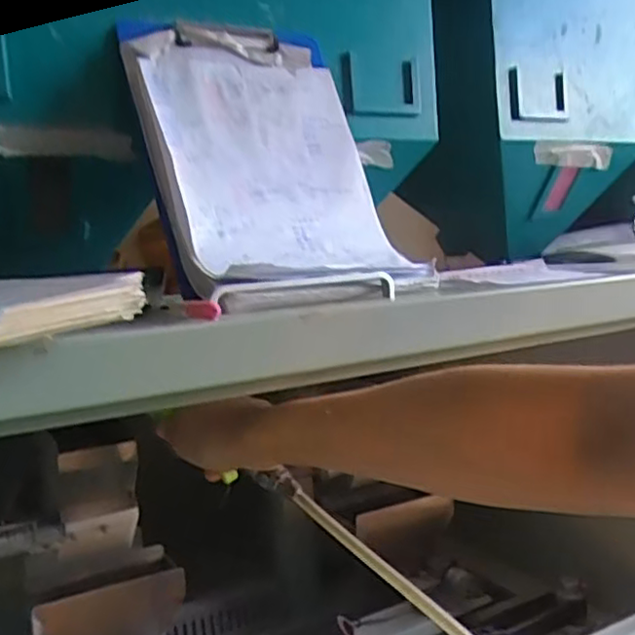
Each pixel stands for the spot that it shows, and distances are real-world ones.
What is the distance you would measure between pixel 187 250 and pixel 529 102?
21.21 inches

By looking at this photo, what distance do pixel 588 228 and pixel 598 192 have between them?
0.072 m

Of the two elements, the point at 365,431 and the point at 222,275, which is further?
the point at 222,275

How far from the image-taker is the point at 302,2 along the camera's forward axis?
2.382 feet

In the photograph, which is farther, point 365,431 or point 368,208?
point 368,208

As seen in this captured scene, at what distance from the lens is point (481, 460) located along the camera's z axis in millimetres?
350

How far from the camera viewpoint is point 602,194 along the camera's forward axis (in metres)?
1.030

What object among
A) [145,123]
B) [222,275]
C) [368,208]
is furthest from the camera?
[368,208]

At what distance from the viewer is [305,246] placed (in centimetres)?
60.9

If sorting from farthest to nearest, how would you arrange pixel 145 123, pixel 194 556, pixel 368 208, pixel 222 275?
pixel 194 556
pixel 368 208
pixel 145 123
pixel 222 275

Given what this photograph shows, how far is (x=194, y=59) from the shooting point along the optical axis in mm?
625

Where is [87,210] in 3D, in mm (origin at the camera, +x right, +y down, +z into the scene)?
(-230, -107, 671)

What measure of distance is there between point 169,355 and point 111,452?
0.672 feet

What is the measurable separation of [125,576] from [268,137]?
436mm

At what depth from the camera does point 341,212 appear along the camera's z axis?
645 millimetres

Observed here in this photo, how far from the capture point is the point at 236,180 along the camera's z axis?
60.2cm

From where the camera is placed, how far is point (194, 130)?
59.7cm

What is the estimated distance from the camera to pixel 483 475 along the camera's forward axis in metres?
0.355

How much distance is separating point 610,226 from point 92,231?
0.791 metres

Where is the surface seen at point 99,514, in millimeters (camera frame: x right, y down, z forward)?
(-185, 168, 570)

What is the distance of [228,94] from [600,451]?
472mm

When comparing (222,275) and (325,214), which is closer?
(222,275)

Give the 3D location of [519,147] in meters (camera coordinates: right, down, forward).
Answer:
(0.271, -0.228, 0.898)
